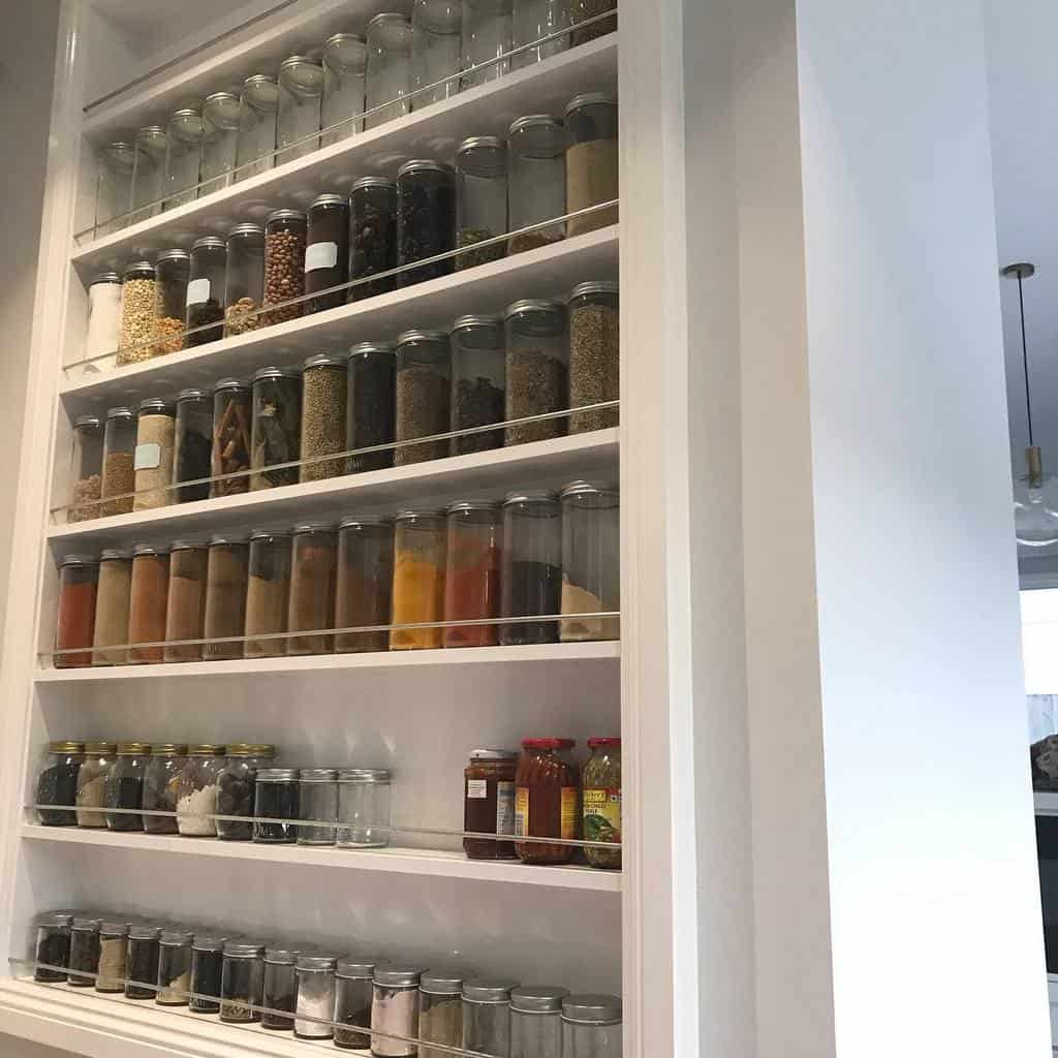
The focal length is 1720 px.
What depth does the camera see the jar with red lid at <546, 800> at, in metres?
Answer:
1.75
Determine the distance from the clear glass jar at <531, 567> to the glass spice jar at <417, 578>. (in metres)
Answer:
0.16
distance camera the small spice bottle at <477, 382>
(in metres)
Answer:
1.91
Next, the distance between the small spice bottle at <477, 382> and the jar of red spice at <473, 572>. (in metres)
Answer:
0.22
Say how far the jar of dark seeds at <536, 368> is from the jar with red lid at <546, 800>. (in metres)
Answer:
0.46
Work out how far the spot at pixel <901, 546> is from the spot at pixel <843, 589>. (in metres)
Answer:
0.17
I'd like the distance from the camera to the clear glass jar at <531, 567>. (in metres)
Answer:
1.83
